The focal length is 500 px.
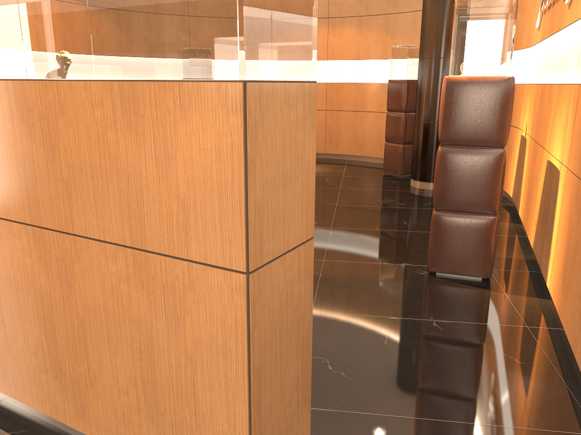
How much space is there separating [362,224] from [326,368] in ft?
9.30

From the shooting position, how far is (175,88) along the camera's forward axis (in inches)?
53.8

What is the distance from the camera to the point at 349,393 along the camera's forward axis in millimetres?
2422

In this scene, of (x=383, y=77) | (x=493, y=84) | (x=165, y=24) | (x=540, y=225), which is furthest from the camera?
(x=383, y=77)

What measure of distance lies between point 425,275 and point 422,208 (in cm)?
225

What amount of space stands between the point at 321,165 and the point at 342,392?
6876mm

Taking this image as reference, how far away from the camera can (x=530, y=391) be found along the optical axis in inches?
96.4

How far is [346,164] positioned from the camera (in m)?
9.21

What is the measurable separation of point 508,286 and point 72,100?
325 centimetres

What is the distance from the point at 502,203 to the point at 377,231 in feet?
7.17

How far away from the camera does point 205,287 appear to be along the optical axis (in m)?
1.48

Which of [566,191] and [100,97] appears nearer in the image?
[100,97]

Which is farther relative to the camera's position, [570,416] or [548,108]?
[548,108]

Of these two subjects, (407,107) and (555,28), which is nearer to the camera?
(555,28)

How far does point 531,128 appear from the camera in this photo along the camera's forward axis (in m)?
5.03

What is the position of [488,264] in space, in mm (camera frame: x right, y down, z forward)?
(1469, 351, 3729)

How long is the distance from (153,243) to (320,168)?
734 centimetres

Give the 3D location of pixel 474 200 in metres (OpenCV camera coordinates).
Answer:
(1.33, -0.13, 3.64)

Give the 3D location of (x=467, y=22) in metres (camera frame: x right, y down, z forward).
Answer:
(1.20, -1.33, 3.41)

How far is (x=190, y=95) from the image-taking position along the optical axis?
135cm

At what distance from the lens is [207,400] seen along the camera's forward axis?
1.58 meters

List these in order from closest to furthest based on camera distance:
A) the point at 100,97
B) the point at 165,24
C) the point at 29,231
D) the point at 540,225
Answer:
the point at 165,24 → the point at 100,97 → the point at 29,231 → the point at 540,225

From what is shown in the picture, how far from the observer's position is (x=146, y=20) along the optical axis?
4.49 ft
